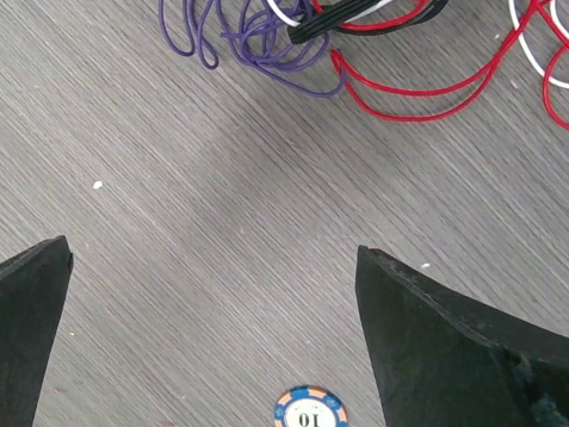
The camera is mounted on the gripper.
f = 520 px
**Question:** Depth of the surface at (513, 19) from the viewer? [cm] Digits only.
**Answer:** 22.5

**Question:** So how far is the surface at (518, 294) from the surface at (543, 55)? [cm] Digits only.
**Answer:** 11.0

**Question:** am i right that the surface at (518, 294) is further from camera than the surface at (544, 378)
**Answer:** Yes

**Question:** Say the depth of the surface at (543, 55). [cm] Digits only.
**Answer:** 22.9

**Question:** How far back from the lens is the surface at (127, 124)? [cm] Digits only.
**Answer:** 25.9

